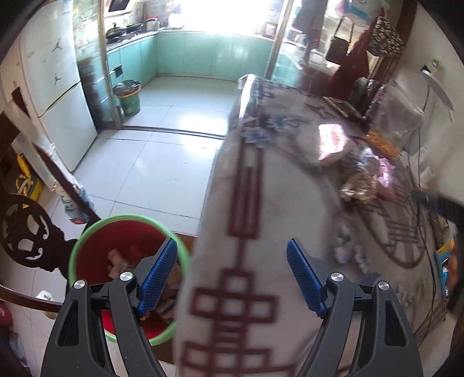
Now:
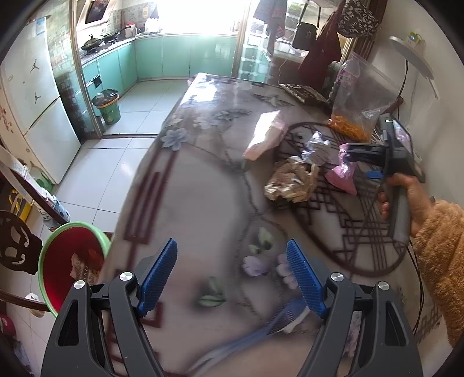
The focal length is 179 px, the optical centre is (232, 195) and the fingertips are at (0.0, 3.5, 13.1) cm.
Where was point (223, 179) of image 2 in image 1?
[309, 180]
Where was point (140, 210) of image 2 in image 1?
[242, 205]
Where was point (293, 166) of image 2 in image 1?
[365, 175]
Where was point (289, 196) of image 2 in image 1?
[363, 199]
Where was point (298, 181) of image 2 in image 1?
[369, 188]
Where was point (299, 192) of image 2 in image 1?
[372, 196]
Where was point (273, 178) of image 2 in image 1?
[348, 183]
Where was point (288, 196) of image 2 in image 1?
[362, 199]
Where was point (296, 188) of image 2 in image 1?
[369, 193]
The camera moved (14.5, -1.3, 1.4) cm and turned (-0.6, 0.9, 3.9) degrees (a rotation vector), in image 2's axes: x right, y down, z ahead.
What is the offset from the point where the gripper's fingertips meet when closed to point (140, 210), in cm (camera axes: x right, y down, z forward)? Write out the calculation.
Match in image 1: (242, 205)
Lens distortion: too large to triangulate
Depth ≈ 23.7 cm
Right of the camera ≈ -13.5 cm
Down from the camera ≈ 2.3 cm
From the fingertips = (right, down, depth) − fingertips = (-13.5, 2.3, 23.7) − (0.0, 3.5, 13.1) = (-13.5, -1.2, 10.6) cm
Between the fingers? no
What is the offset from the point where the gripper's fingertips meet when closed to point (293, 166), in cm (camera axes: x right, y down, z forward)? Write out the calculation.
Match in image 1: (365, 175)
Lens distortion: too large to triangulate
Depth ≈ 24.5 cm
Right of the camera ≈ 8.9 cm
Down from the camera ≈ -4.1 cm
From the fingertips = (right, down, depth) − fingertips = (8.9, -4.1, 24.5) − (0.0, 3.5, 13.1) = (8.9, -7.6, 11.4) cm
Between the fingers? no
